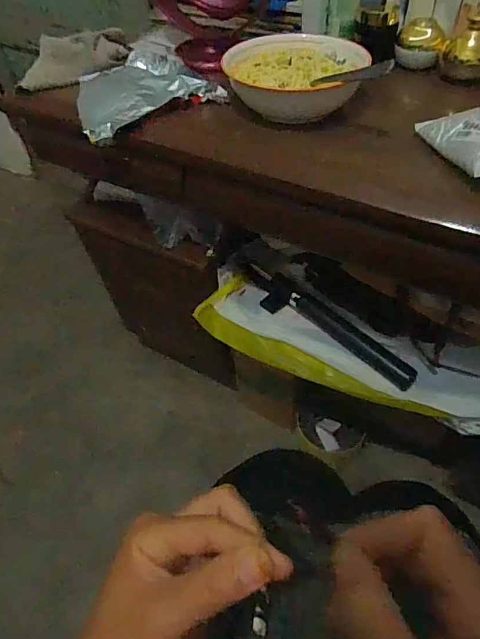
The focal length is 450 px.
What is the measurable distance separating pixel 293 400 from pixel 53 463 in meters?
0.559

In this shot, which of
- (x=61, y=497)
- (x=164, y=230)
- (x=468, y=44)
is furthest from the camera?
(x=61, y=497)

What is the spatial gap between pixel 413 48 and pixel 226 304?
472 millimetres

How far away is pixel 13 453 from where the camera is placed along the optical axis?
1.037 m

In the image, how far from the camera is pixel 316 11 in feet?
2.081

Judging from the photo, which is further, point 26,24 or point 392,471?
point 26,24

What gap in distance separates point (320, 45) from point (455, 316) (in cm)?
40.1

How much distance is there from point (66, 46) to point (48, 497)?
0.881 meters

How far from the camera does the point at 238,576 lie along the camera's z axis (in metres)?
0.218

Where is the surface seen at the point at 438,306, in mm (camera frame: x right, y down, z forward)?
(284, -20, 630)

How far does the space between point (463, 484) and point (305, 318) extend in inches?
17.63

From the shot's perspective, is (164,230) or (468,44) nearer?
(468,44)

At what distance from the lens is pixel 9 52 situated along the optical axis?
129.8 centimetres

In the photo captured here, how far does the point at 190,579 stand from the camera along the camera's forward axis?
8.78 inches

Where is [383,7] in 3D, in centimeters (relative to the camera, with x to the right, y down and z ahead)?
(21.1, -46.1, 62.2)

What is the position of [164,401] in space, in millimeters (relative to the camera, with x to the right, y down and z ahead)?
(-177, 190, 1101)

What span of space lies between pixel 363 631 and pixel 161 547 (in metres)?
0.106

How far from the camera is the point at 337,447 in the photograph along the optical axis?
2.985 feet

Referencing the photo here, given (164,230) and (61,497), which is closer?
(164,230)

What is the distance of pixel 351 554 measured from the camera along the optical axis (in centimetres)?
20.5

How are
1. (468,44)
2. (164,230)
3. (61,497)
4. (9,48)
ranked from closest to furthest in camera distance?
(468,44)
(164,230)
(61,497)
(9,48)

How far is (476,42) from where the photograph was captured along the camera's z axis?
551 millimetres

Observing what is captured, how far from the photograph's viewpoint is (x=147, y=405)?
43.67 inches
